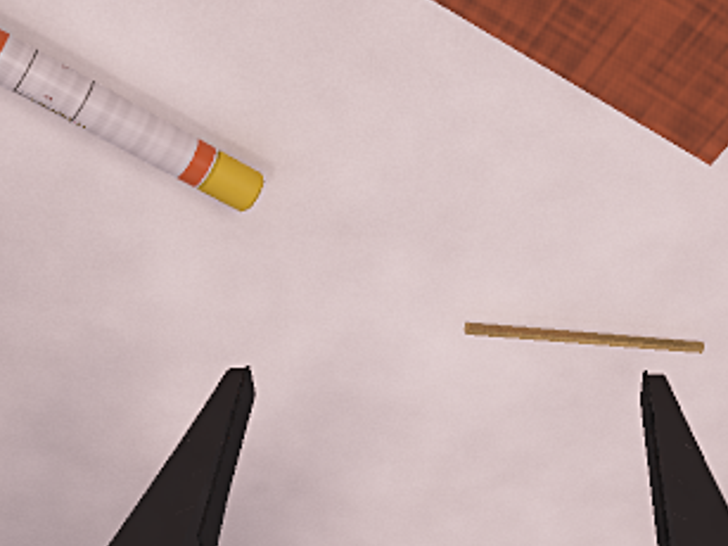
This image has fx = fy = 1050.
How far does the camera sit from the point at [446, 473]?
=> 14.1 inches
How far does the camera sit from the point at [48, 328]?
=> 12.1 inches
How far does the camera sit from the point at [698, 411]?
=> 13.8 inches
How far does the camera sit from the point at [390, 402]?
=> 13.2 inches
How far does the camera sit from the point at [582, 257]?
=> 12.1 inches
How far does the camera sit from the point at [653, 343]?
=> 12.8 inches
